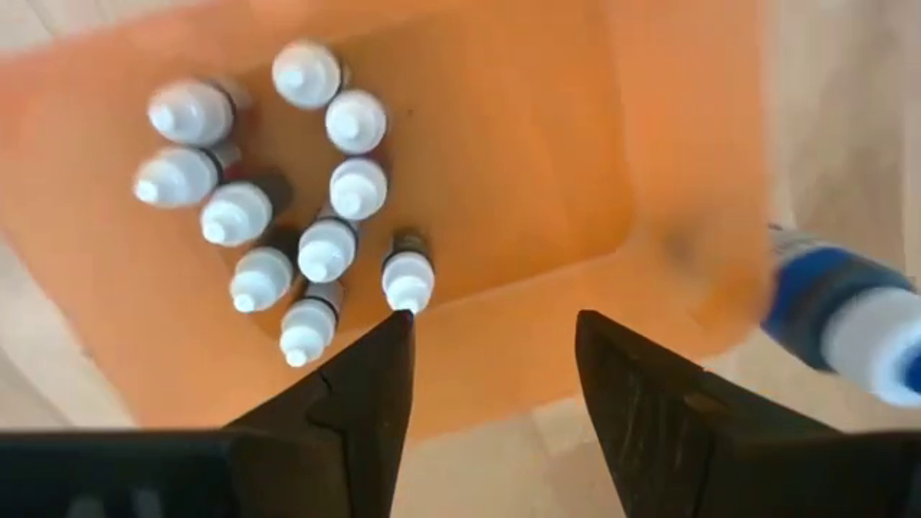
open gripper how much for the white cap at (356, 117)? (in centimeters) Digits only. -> 1.7
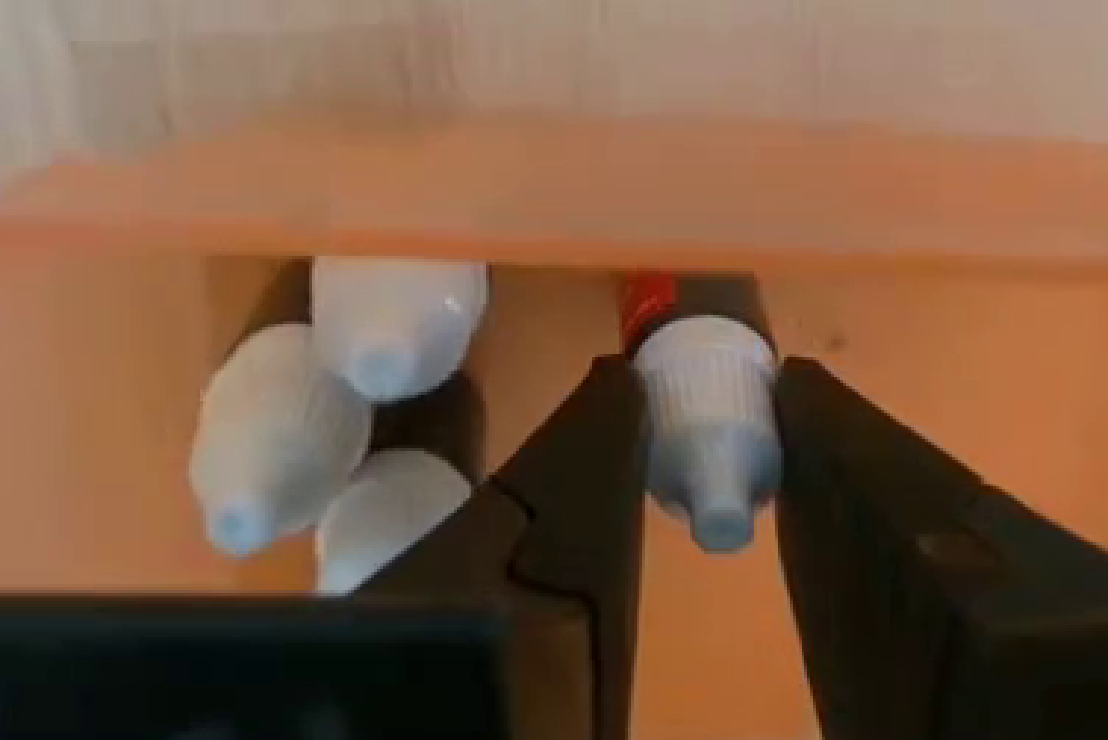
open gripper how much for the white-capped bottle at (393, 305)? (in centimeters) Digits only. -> 1.5
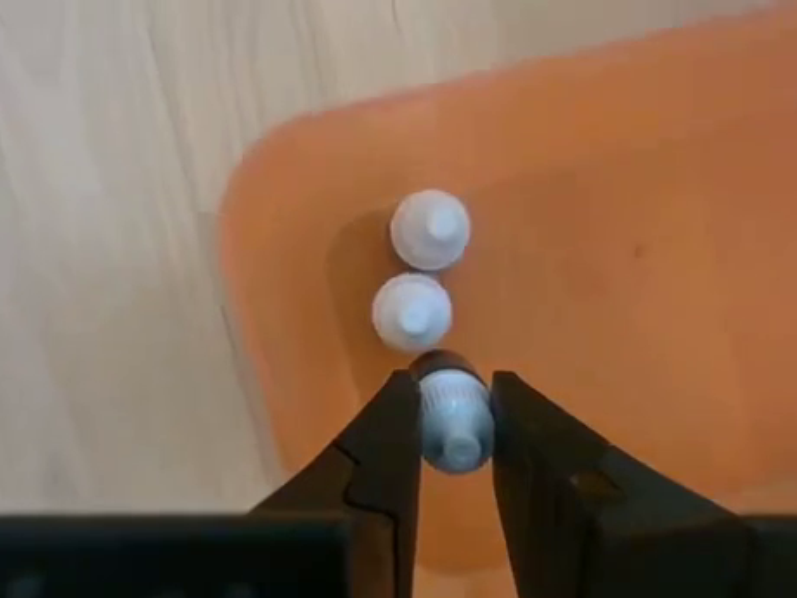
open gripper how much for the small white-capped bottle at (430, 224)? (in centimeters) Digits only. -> 1.9
